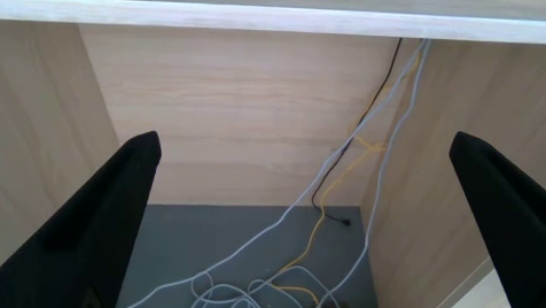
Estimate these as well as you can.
Prompt: Determine whether point (368, 28) is positioned farther from the camera than point (117, 112).
Response: No.

Prompt: is point (126, 61) nearer to camera compared to point (173, 160)
Response: Yes.

Prompt: Depth-wise, which is further back, point (437, 46) or point (536, 60)?
Response: Point (437, 46) lies farther out.

Prompt: What's the range from the camera to point (84, 72)? Roughly is fine.
Response: Its depth is about 85 centimetres.

